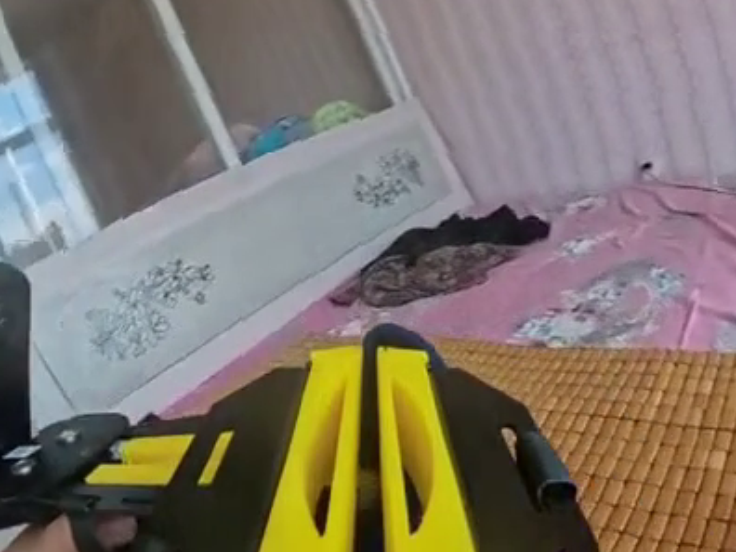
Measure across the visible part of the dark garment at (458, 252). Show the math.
Actual span ~ 70.1 cm
Edges: (333, 294), (547, 223)
Apparent span = sqrt((547 - 333)**2 + (294 - 223)**2) = 225 px
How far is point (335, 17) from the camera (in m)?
1.876
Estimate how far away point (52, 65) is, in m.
1.203
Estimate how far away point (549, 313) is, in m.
1.042
